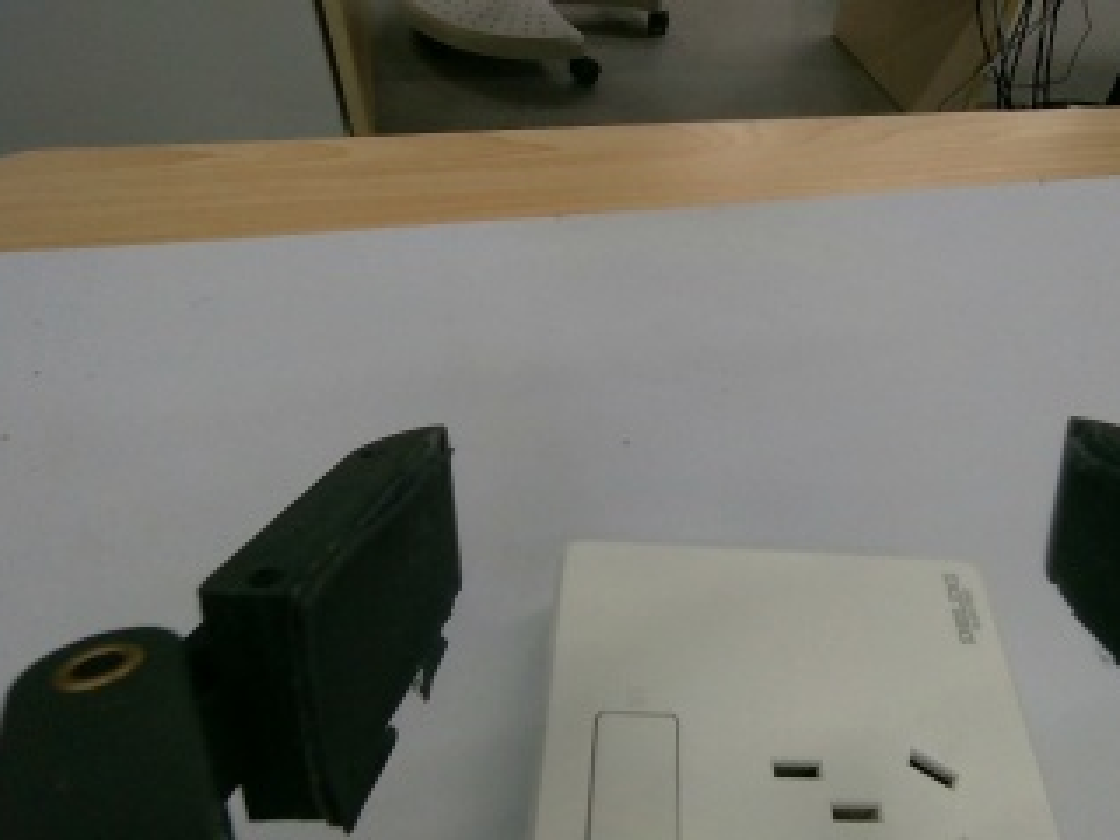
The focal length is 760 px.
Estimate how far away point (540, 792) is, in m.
0.118
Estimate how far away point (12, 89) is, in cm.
101.7
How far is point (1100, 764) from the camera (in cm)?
15.4
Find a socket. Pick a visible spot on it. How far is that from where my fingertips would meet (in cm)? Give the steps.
Where the fingertips would meet: at (745, 463), depth ≈ 11.2 cm
Socket: at (792, 719), depth ≈ 13.0 cm
Ahead = object depth − fingertip depth = 13.0 − 11.2 = 1.8 cm
Right of the fingertips ≈ 1.0 cm
Down from the fingertips ≈ 4.5 cm
Straight-line distance = √(ahead² + right² + down²) = √(1.8² + 1.0² + 4.5²) = 4.9 cm
